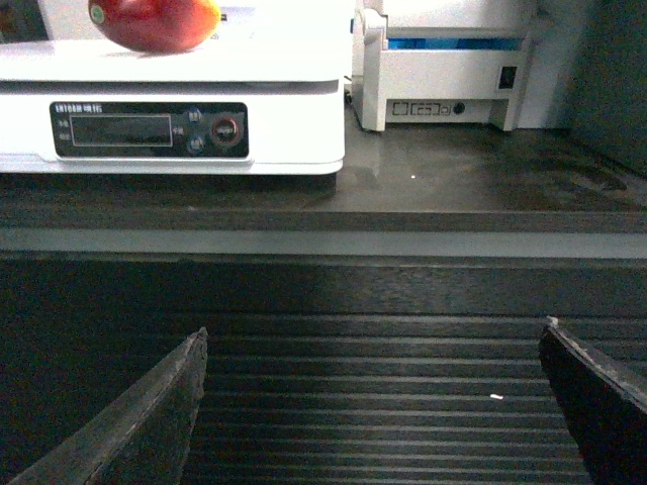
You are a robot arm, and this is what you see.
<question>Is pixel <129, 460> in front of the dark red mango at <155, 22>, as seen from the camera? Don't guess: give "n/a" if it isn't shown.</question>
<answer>Yes.</answer>
